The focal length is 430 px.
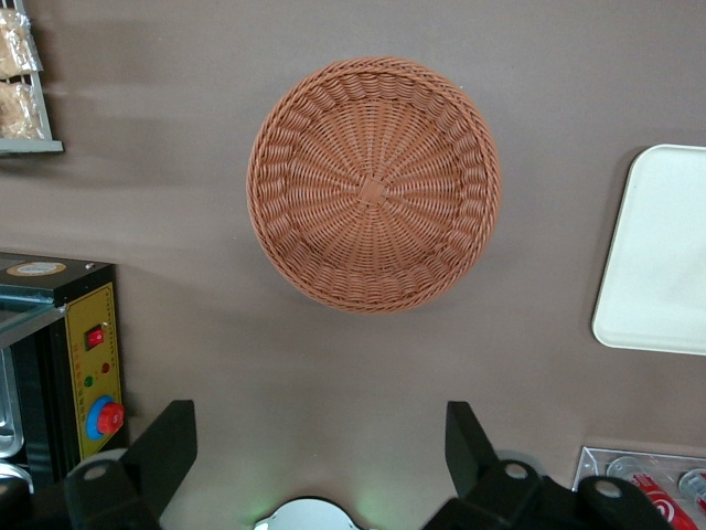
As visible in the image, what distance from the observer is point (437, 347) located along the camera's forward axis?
1.973 ft

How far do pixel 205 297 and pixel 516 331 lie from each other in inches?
17.14

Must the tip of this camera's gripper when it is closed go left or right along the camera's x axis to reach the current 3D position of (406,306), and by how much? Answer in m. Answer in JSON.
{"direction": "right", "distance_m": 0.074}

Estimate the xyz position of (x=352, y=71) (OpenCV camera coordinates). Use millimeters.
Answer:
(-4, -214, 457)

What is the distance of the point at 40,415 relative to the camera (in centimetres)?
51.7

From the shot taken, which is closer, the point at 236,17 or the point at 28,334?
the point at 28,334

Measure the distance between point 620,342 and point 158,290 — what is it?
0.64 metres

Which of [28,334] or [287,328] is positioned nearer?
[28,334]

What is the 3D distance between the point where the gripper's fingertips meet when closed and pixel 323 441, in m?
0.54

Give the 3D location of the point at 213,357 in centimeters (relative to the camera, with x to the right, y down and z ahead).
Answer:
(-20.9, 12.6, 62.5)

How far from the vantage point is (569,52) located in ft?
1.61

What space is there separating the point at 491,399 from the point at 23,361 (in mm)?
603

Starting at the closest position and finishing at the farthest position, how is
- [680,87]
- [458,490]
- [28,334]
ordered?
[458,490] → [28,334] → [680,87]

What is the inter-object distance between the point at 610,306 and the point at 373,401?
0.35 metres

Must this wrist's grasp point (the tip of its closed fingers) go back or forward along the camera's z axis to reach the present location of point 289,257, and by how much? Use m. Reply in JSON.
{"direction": "forward", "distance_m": 0.373}

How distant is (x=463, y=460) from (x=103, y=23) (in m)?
0.62

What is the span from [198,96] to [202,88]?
11 mm

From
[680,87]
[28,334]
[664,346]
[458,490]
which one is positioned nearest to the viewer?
[458,490]

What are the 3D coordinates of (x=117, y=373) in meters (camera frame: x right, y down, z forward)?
(-0.346, 0.149, 0.616)

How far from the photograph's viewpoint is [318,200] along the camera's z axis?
1.778ft

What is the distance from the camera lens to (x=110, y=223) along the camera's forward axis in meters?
0.58

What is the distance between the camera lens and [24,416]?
524 mm

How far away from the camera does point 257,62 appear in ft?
1.68

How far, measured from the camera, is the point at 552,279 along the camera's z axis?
0.57 meters

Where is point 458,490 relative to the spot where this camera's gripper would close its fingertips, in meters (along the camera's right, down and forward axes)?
(0.043, 0.015, -0.034)

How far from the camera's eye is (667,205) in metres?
0.53

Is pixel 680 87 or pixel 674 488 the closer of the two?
pixel 680 87
